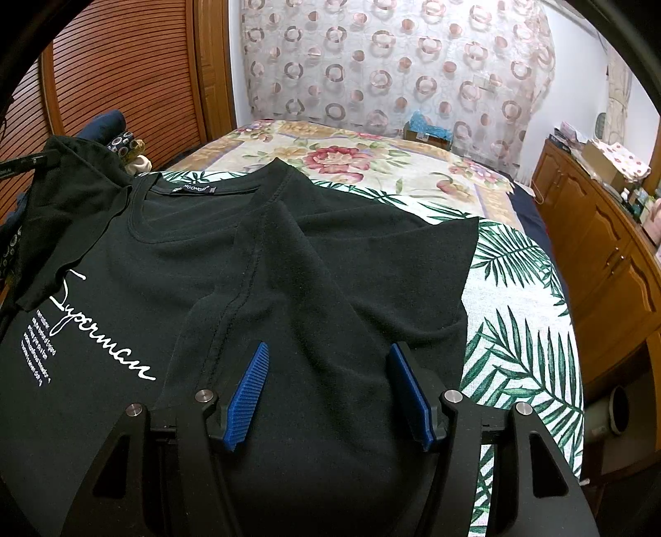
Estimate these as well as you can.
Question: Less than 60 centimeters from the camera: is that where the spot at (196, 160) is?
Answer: Nope.

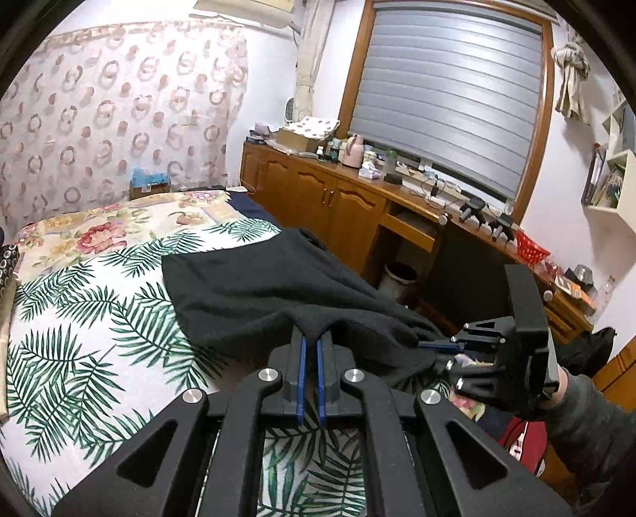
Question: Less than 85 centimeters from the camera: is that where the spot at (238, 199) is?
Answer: Nope.

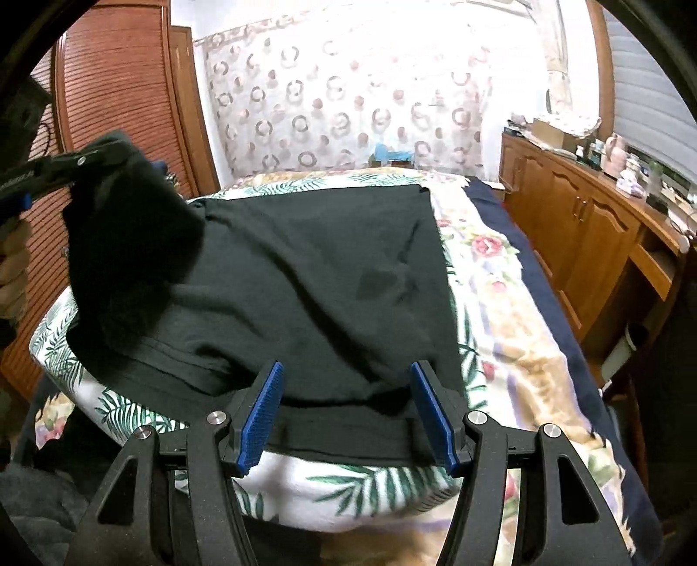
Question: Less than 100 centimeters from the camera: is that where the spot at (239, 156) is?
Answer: Nope.

